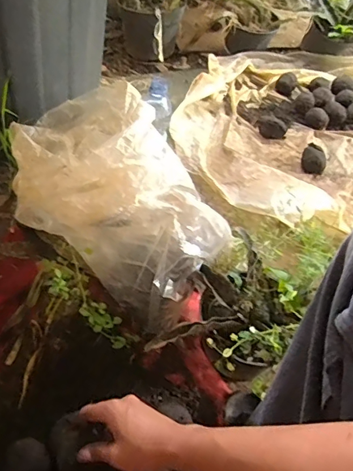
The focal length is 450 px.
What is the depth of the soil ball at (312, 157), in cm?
100.1
